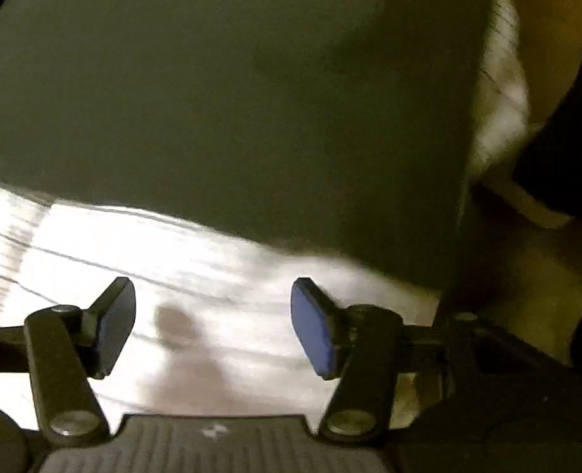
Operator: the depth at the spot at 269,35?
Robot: 21.8 cm
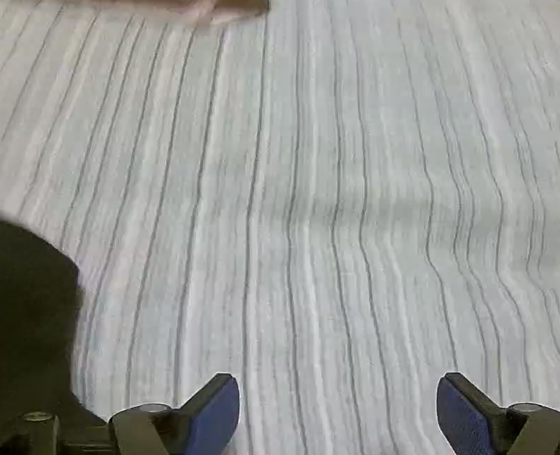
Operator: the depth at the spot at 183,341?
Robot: 25.0 cm
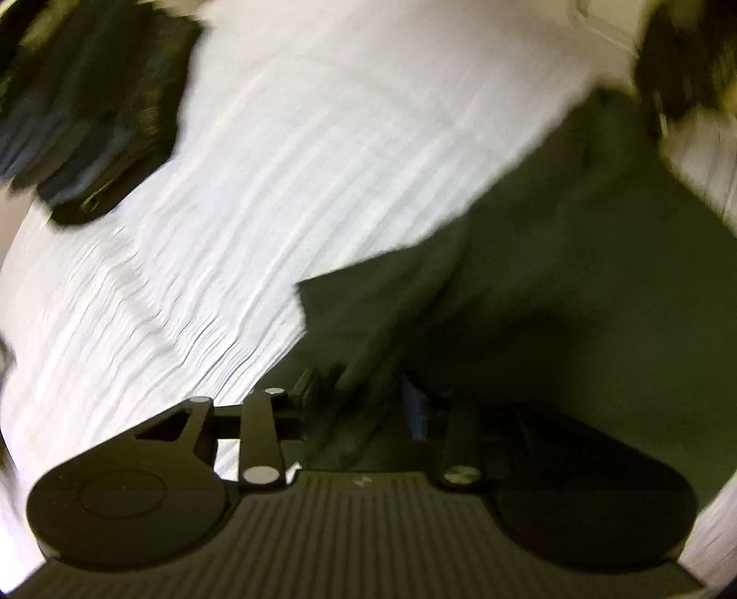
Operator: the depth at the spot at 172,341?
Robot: 23.6 cm
